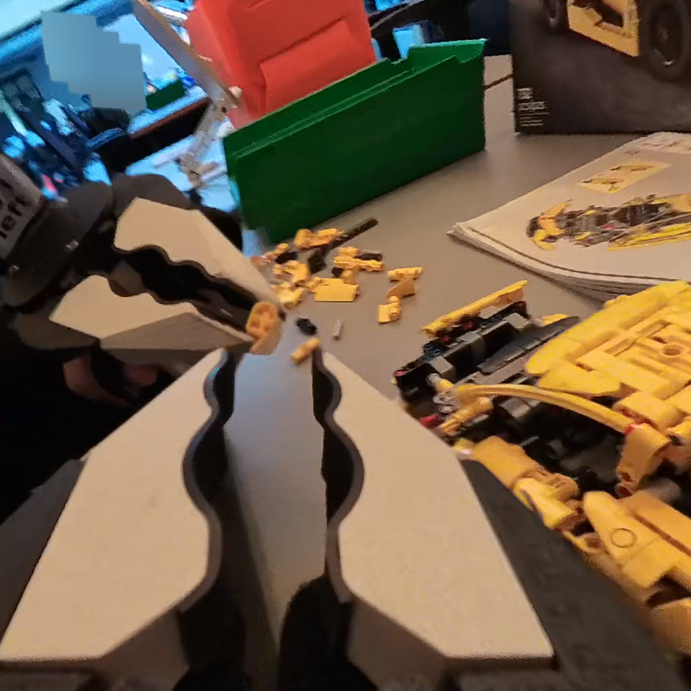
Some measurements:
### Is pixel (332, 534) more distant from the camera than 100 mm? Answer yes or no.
No

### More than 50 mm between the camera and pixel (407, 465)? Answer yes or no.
Yes

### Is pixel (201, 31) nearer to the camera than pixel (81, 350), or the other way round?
Pixel (81, 350)

